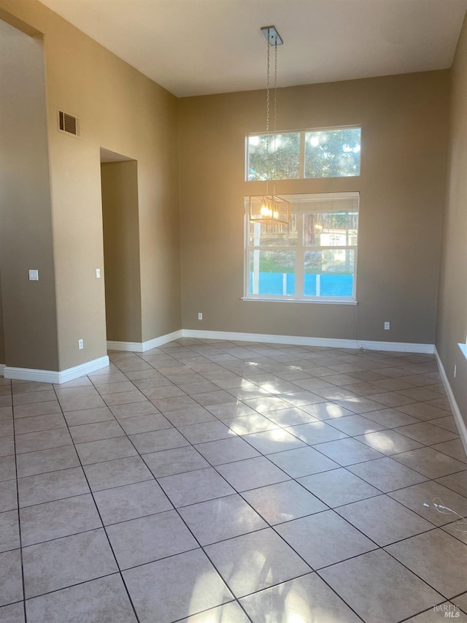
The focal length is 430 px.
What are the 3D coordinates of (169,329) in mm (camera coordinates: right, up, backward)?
(-945, -270, -6410)

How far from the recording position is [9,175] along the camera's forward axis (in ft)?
13.8

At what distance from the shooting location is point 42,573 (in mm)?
1787

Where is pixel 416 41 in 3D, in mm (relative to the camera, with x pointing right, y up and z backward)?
(1895, 2792, -4492)

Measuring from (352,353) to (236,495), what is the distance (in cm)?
372

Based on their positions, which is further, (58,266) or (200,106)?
(200,106)

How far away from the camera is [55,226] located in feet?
13.6

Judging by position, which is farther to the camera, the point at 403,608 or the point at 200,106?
the point at 200,106

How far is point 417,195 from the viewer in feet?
18.0

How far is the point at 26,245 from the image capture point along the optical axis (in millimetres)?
4238

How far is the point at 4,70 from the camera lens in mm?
4066

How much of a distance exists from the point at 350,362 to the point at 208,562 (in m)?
3.74

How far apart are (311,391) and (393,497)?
5.98 feet

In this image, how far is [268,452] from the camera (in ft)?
9.45

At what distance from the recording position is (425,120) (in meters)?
5.36

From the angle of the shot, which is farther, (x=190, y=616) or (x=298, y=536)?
(x=298, y=536)

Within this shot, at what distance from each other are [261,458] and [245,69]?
4.57 meters

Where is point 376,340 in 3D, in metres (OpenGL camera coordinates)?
(1.94, -0.40, -5.88)

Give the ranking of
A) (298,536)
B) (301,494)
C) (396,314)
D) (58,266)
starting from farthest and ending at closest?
(396,314), (58,266), (301,494), (298,536)

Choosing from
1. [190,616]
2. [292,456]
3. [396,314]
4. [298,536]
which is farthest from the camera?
[396,314]

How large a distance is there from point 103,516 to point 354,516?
1.26m

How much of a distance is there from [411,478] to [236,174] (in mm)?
4774

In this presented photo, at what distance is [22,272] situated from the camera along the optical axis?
429cm
